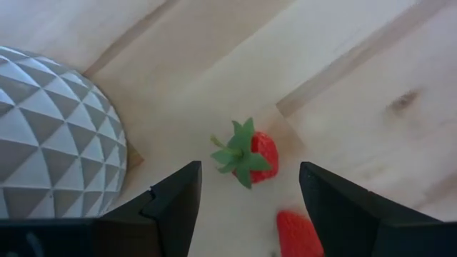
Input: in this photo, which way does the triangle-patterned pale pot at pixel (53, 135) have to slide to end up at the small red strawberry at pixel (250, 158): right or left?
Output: Right
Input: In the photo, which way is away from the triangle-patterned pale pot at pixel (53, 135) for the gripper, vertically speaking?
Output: Down
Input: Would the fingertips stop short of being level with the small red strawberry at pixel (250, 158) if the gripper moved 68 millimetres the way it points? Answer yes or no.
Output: No
